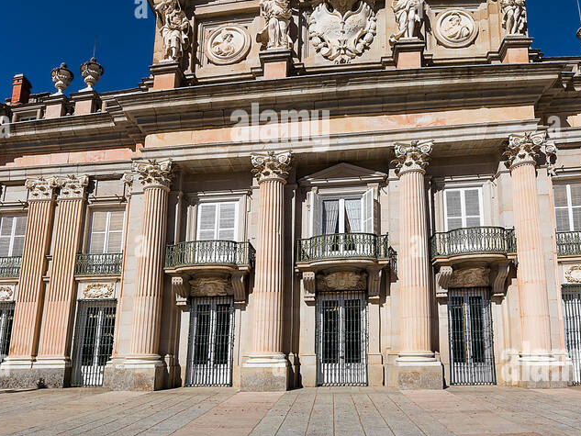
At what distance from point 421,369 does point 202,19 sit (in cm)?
1514

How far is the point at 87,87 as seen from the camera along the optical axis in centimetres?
2342

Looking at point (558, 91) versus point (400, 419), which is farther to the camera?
point (558, 91)

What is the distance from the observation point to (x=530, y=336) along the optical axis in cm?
1755

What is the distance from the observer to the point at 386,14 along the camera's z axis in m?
20.7

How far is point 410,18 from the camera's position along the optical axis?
1978 cm

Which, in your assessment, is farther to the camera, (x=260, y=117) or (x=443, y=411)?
(x=260, y=117)

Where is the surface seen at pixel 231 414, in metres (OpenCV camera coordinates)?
(-1.22, 4.02, 12.25)

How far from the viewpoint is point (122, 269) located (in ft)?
70.0

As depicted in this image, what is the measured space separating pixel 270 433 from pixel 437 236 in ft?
37.1

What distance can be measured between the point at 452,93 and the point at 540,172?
3.79 meters

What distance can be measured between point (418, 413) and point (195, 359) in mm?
10147

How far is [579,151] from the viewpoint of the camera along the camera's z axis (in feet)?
64.8

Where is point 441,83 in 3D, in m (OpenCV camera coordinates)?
(4.87, -4.37, 18.35)

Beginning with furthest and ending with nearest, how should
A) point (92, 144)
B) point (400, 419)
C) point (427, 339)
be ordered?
point (92, 144) > point (427, 339) > point (400, 419)

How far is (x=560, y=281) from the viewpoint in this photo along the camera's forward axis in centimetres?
1904

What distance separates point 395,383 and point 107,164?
13291 millimetres

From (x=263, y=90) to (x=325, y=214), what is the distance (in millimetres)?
4837

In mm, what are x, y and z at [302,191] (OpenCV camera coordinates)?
(416, -978, 20486)

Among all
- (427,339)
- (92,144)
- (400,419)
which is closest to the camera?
(400,419)

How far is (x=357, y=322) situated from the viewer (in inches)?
767

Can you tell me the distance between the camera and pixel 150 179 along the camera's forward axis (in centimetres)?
2007

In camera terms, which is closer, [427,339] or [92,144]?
[427,339]
